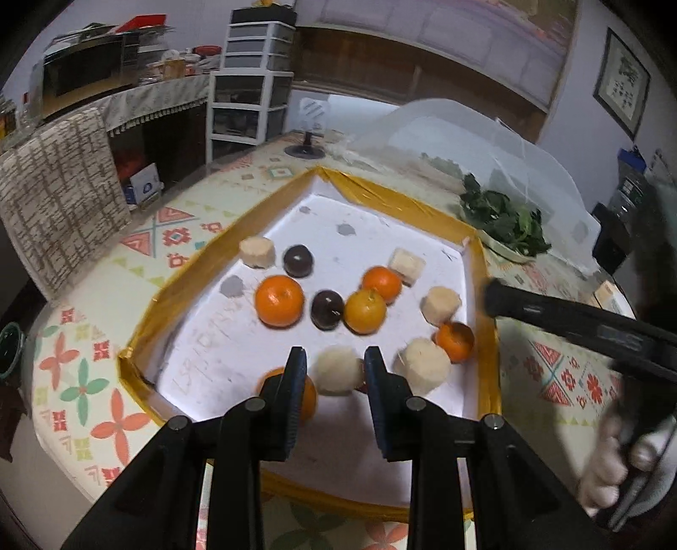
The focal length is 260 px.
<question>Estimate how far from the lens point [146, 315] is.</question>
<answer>Estimated at 12.3cm.</answer>
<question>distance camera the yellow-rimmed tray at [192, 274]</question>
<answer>Its depth is about 16.5cm.</answer>
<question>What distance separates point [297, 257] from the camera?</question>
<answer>It's about 21.6cm away.</answer>
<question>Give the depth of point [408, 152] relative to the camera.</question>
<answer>Roughly 47.2cm.</answer>
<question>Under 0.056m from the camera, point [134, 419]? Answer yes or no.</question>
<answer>no</answer>
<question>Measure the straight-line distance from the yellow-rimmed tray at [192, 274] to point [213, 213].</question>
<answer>Roughly 13.9cm in a straight line.</answer>
